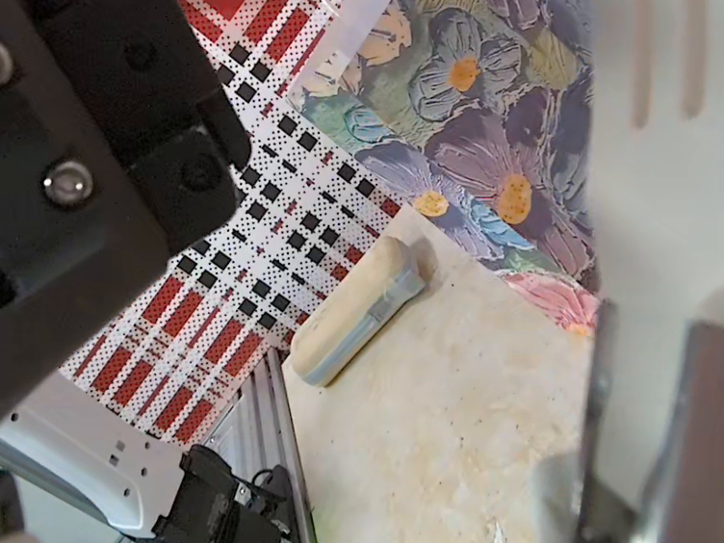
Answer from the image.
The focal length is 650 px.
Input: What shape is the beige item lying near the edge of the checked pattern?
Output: Long with rounded ends
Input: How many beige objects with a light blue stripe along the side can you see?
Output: There is one.
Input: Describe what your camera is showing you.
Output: A cream-coloured object with a pale blue side lies on a mottled beige surface beside a red, black and white checked pattern and a painted-flower pattern, with dark and pale robot parts around the edges.
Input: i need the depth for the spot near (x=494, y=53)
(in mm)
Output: about 351 mm
